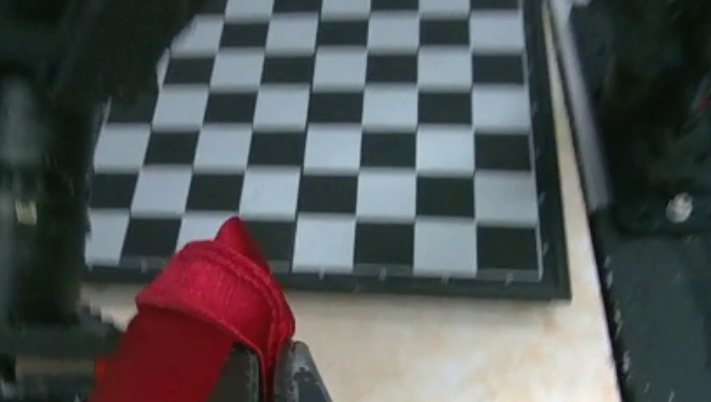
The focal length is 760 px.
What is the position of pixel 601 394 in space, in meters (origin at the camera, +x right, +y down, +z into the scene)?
(0.132, 0.105, 0.417)

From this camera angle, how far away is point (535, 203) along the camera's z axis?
46.7cm

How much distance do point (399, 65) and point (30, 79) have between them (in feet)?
1.071

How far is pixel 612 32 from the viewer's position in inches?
17.99

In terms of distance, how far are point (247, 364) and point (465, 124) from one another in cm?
39.4

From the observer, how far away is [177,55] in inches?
21.80

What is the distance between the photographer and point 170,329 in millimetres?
149

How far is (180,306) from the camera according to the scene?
0.470 ft

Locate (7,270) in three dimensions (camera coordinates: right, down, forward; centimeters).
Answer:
(-12.3, 2.4, 25.5)

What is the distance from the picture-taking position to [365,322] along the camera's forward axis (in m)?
0.445

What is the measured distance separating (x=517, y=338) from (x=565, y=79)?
20.0 cm

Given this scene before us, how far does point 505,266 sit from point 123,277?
22.6cm

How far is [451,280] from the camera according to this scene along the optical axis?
438 millimetres

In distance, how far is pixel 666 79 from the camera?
0.455 meters

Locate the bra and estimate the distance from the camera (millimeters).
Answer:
(193, 325), 144 millimeters

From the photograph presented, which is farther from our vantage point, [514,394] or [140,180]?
[140,180]

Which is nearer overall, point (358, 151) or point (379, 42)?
point (358, 151)

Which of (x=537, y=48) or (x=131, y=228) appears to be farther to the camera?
(x=537, y=48)
